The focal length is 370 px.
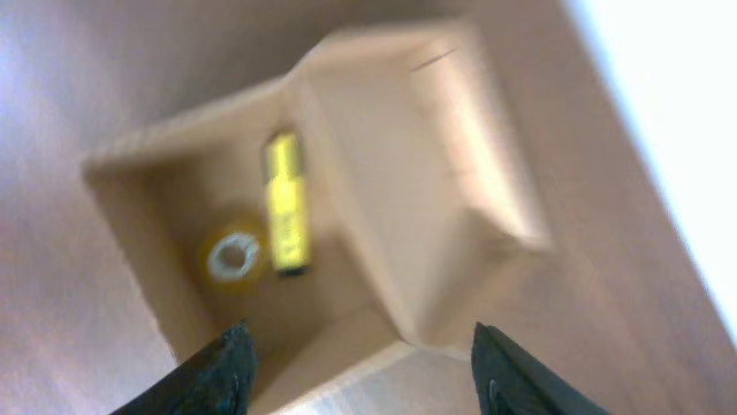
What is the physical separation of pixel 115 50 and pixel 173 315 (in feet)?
0.728

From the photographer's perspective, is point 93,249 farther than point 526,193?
No

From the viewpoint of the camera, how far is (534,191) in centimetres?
38.1

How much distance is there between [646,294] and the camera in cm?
41.1

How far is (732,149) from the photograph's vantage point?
32.8 centimetres

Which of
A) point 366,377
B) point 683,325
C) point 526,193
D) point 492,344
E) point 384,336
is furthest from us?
point 683,325

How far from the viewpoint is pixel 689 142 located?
0.358m

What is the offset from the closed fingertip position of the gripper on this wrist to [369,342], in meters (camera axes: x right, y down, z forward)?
(0.003, 0.066, 0.180)

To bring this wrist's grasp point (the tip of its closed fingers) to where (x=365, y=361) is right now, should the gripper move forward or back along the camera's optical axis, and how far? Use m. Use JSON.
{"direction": "forward", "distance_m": 0.153}

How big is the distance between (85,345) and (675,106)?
0.566m

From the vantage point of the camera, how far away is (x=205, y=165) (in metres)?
0.318

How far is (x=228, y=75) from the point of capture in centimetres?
32.0

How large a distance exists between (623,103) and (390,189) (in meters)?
0.303

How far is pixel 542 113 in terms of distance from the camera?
380 millimetres

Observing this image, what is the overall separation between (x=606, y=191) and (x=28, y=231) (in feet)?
1.764

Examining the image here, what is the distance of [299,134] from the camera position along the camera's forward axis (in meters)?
0.333

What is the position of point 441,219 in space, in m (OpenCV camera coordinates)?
(0.062, 0.011, 0.302)

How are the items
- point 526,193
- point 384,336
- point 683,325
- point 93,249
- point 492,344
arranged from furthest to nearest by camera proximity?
point 683,325
point 526,193
point 93,249
point 384,336
point 492,344

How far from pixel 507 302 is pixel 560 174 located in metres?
0.143

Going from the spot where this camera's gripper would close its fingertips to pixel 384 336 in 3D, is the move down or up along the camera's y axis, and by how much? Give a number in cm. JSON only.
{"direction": "down", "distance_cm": 6.1}

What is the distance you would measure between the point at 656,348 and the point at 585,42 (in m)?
0.347

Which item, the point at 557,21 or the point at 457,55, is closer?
the point at 457,55

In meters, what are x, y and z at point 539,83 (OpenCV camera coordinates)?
(0.178, -0.125, 0.379)

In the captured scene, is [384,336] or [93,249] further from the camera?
[93,249]

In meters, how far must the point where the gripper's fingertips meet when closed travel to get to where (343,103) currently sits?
0.192

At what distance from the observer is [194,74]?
12.40 inches

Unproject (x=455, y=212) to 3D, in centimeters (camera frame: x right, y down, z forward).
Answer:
(7.6, 0.6, 31.5)
